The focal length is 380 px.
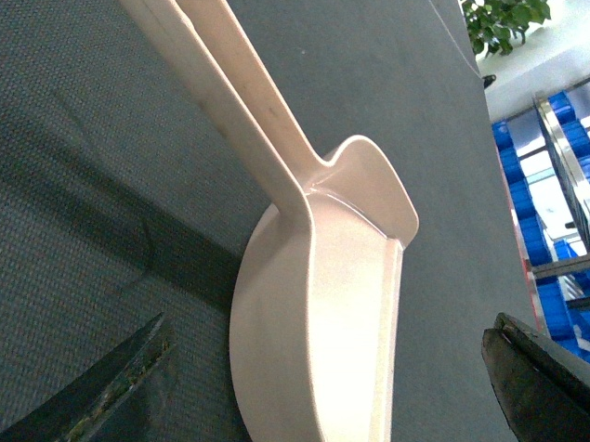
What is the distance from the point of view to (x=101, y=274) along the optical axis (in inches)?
6.00

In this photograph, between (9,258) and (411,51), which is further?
(411,51)

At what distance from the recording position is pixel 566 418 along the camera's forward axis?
0.07 m

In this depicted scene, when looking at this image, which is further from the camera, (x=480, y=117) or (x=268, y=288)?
(x=480, y=117)

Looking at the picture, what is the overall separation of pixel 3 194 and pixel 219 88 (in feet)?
0.30

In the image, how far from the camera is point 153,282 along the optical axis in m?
0.17

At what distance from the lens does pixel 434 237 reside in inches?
17.45

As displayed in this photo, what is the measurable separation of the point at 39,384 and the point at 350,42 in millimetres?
460

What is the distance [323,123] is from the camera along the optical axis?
1.091 feet

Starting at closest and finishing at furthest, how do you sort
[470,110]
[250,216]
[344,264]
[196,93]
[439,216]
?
[196,93], [250,216], [344,264], [439,216], [470,110]

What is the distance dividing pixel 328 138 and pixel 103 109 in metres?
0.19

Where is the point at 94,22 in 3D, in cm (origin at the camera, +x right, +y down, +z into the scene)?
(-10.1, -10.0, 19.1)

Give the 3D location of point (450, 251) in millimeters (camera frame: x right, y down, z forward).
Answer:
(197, 38, 468)

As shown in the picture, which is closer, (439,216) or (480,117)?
(439,216)

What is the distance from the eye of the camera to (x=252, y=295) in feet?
0.55

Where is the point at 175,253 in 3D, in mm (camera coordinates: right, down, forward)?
(-57, 16, 179)

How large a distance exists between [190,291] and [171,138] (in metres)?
0.08

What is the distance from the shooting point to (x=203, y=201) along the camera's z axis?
0.664ft

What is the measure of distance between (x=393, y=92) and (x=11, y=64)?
0.46 m

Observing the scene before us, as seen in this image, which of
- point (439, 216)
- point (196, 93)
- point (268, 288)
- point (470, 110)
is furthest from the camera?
point (470, 110)

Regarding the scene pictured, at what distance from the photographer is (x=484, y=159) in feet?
2.75

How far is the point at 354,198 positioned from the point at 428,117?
39.3 centimetres

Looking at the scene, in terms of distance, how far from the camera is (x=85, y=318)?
143mm
